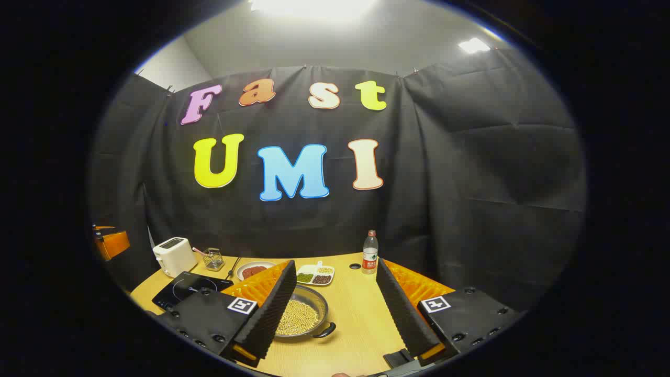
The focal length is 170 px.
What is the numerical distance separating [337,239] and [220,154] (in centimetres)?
84.7

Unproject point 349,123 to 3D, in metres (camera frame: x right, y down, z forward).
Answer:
(0.077, -0.447, 0.880)

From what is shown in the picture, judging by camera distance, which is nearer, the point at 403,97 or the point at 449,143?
the point at 449,143

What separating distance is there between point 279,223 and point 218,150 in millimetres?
587

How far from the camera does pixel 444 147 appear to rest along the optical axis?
0.720 metres

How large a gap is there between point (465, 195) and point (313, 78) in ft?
3.732

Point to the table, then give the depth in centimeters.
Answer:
(361, 313), 39.0 centimeters

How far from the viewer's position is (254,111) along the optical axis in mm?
780

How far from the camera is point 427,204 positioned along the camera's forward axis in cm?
84.8

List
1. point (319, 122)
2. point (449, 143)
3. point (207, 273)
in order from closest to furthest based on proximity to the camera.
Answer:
point (207, 273) → point (449, 143) → point (319, 122)

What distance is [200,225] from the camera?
28.86 inches

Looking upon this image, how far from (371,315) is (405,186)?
762mm

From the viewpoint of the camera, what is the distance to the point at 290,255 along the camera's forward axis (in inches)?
33.07

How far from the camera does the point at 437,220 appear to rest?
2.443 feet

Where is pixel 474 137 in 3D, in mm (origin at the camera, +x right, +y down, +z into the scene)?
(636, -288, 537)

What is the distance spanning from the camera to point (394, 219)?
929 mm

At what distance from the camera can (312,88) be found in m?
0.835

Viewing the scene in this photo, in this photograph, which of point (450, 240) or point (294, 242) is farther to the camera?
point (294, 242)
